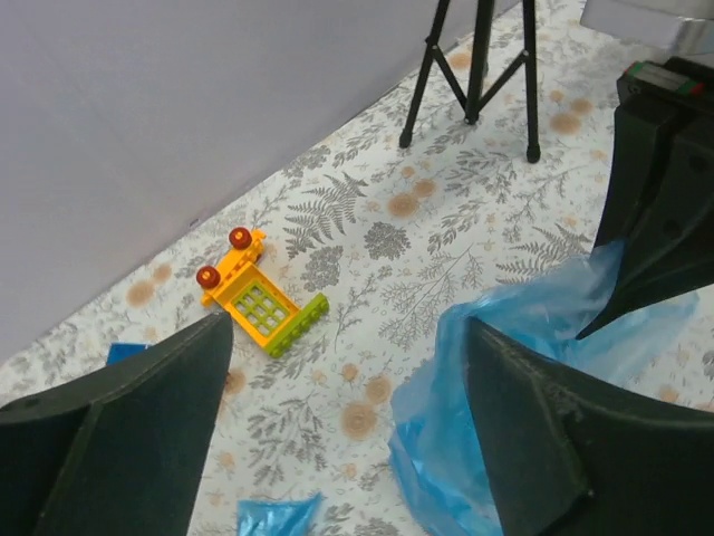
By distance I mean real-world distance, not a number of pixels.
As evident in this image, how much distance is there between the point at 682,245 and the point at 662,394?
33.7 centimetres

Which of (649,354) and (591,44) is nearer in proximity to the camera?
(649,354)

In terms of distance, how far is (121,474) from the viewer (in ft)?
0.26

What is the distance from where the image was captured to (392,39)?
65.5 centimetres

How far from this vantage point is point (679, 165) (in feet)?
0.53

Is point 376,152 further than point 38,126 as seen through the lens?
Yes

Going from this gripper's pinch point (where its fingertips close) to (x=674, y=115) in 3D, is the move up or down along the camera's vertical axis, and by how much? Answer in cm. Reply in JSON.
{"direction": "up", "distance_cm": 7.6}

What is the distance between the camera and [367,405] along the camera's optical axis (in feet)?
1.62

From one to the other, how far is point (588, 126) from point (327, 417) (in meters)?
0.53

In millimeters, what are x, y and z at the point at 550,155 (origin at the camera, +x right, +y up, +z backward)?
(279, 160, -599)

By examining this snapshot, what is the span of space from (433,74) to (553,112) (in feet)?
0.65

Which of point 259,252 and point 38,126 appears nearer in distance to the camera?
point 38,126

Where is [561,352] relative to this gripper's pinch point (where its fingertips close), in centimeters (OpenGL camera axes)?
(11.3, -2.4, -7.7)

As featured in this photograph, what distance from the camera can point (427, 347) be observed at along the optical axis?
512 mm

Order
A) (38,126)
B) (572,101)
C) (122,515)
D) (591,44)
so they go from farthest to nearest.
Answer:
(591,44) → (572,101) → (38,126) → (122,515)

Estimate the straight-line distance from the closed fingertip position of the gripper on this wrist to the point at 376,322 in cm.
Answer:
39.2

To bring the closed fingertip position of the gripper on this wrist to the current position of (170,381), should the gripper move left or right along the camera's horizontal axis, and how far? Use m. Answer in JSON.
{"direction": "left", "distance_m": 0.040}

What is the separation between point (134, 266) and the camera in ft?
2.09

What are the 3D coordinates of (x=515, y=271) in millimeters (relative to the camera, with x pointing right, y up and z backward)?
(205, 0, -535)

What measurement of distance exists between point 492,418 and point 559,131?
61.1 centimetres

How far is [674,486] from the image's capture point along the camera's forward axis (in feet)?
0.18

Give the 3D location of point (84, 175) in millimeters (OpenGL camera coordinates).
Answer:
(-308, 112, -506)

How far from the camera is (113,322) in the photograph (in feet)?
1.98

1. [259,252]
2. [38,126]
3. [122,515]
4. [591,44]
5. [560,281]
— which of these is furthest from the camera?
[591,44]

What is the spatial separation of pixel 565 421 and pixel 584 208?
1.824 feet

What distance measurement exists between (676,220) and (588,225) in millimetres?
411

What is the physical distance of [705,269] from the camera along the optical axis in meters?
0.21
